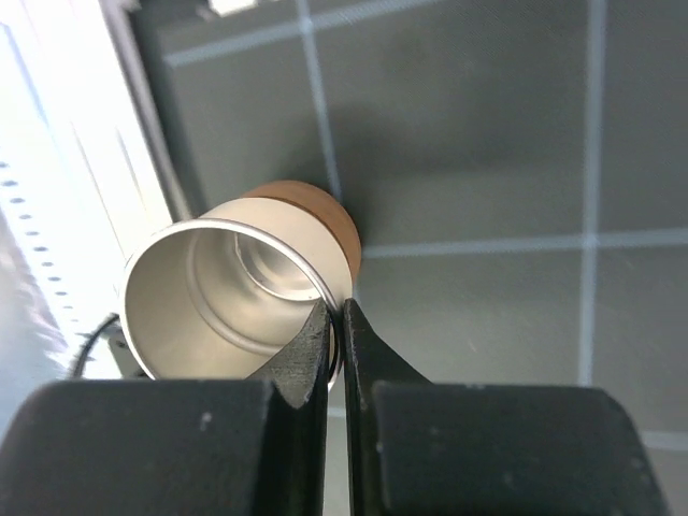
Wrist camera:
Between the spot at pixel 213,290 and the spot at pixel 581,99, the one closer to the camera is the spot at pixel 581,99.
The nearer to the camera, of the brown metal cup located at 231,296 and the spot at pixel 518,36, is the spot at pixel 518,36.
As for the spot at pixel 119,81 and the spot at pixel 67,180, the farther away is the spot at pixel 67,180.
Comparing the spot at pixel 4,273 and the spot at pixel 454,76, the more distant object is the spot at pixel 4,273.
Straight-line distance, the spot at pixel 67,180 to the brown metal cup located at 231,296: 0.14 m.
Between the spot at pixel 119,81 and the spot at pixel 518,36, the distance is 0.19 m.
